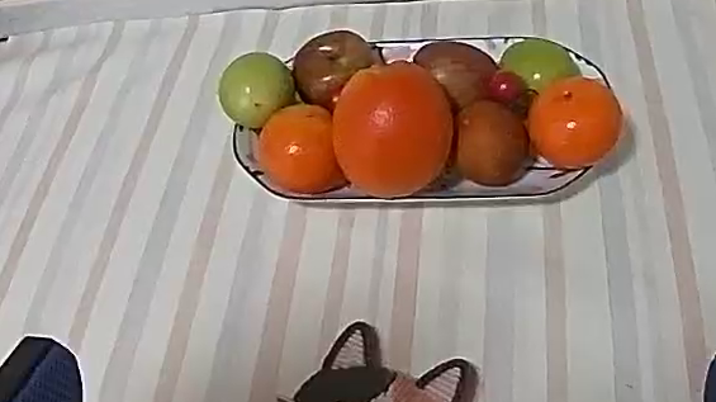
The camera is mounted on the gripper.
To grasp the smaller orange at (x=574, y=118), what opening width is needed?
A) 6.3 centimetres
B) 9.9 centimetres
A) 6.3 centimetres
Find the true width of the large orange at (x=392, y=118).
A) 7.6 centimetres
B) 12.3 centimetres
A) 7.6 centimetres
